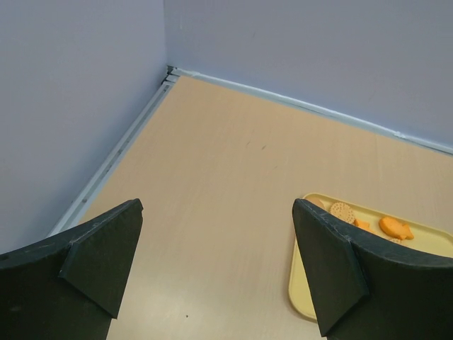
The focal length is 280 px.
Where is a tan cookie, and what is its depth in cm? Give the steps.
Location: (340, 209)
Endpoints: (331, 205), (355, 217)
Span in the image = sqrt((355 - 331)**2 + (217 - 205)**2) = 27 px
Real span ~ 4.7 cm
Depth = focal length * real span / span in the image = 280 * 4.7 / 27 = 48.7 cm
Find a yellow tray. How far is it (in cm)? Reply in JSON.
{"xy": [433, 241], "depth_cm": 50.8}
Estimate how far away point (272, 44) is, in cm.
62.4
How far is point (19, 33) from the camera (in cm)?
31.6
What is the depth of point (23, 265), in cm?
6.5
